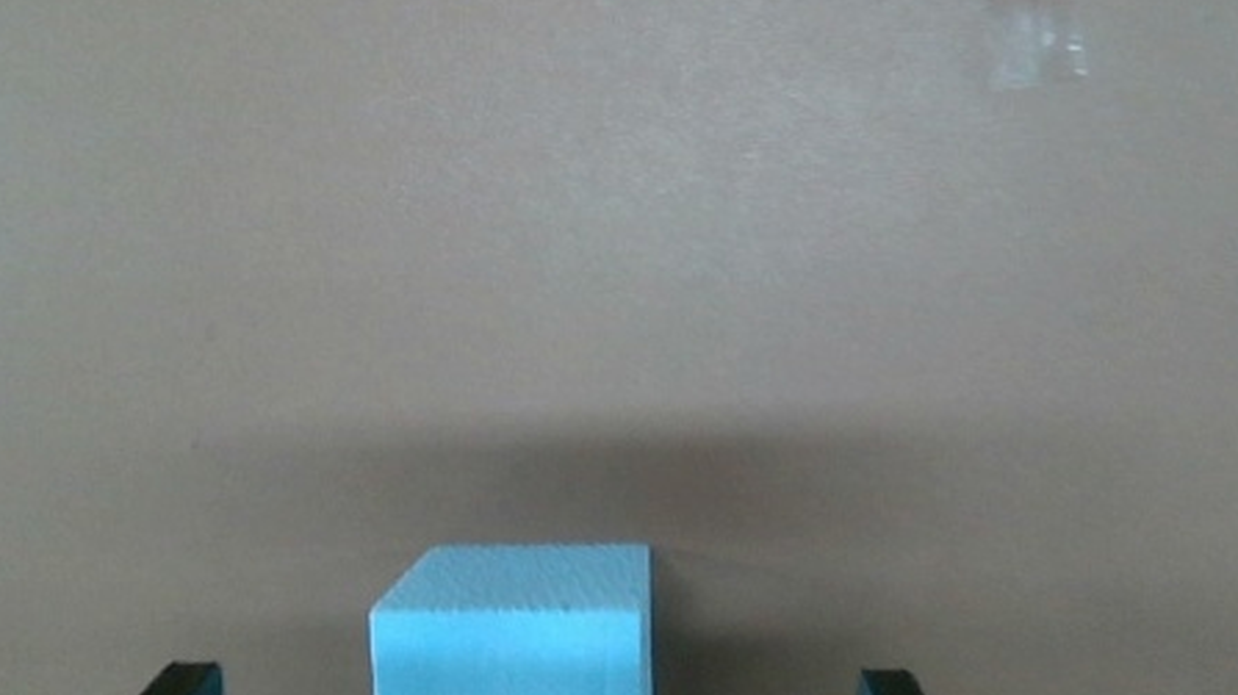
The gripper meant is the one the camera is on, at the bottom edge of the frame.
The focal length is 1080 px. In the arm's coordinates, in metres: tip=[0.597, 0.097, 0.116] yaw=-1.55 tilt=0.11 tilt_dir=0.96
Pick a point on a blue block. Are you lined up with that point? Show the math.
Blue block: at (508, 646)
Going straight down, the gripper lands at: (578, 599)
Offset right in the picture ≈ -0.013 m
Offset up in the picture ≈ -0.007 m
Picture right, in the arm's axes = (cos(yaw), sin(yaw)) = (cos(-1.55), sin(-1.55)) = (0.021, -1.000)
Picture up, in the arm's axes = (-sin(yaw), cos(yaw)) = (1.000, 0.021)
Move = offset right × picture right + offset up × picture up = -0.013 × (0.021, -1.000) + (-0.007) × (1.000, 0.021) = (-0.007, 0.013) m
Goal = tip + move = (0.597, 0.097) + (-0.007, 0.013) = (0.590, 0.110) m
Length of the move = √((-0.007)² + 0.013²) = 0.015 m
Lined up (within 0.02 m)? 0.015 < 0.02, so yes
